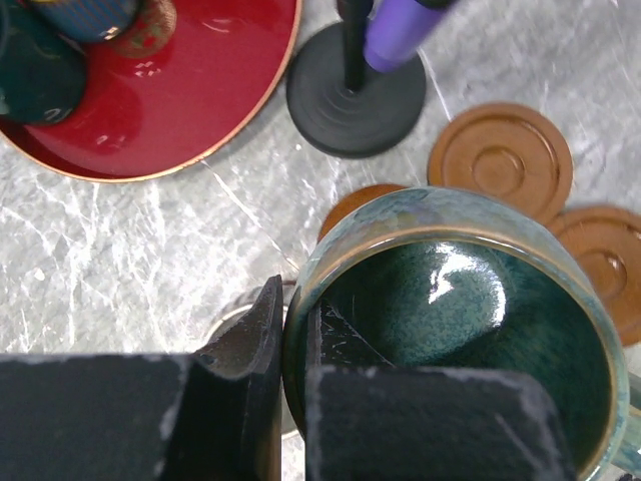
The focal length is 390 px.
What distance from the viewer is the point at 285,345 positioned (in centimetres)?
8.6

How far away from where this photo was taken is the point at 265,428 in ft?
0.199

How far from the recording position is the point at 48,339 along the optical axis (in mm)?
344

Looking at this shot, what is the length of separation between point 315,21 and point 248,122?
4.38 inches

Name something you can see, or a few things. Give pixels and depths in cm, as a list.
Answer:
- teal cup (451, 302): 16.2 cm
- red plate (191, 90): 33.8 cm

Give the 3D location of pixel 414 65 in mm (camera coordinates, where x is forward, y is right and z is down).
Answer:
(312, 76, -142)

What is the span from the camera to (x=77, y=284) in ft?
1.128

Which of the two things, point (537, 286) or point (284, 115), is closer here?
point (537, 286)

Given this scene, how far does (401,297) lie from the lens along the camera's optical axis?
6.49 inches

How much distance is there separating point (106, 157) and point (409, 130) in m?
0.261

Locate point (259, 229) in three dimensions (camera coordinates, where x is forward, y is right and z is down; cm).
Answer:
(33.1, -5.0, -1.1)

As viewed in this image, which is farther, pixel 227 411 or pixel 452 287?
pixel 452 287

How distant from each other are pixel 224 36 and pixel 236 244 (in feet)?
0.591

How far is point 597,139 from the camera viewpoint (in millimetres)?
309

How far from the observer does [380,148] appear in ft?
1.035

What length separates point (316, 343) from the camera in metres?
0.086

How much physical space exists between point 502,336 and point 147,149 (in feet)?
1.021

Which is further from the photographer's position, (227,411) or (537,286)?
(537,286)
